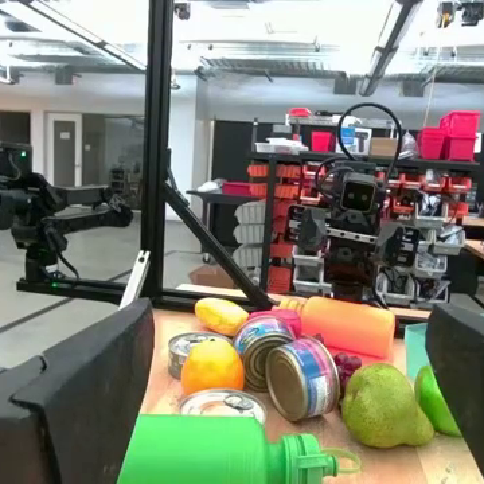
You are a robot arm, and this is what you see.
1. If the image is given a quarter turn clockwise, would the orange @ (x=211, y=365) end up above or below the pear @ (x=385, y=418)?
above
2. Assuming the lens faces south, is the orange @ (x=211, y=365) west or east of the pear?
east
